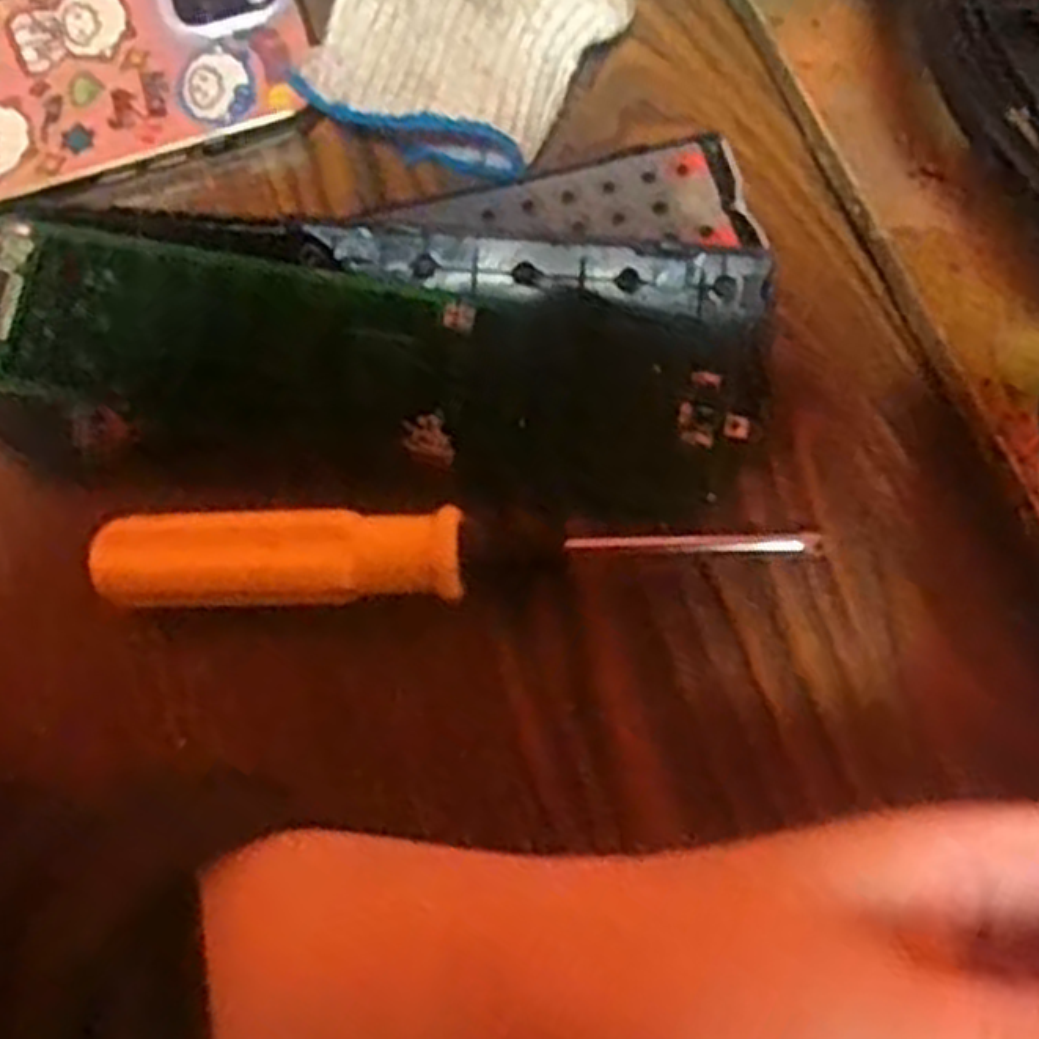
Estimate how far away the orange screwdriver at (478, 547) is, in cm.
27.5
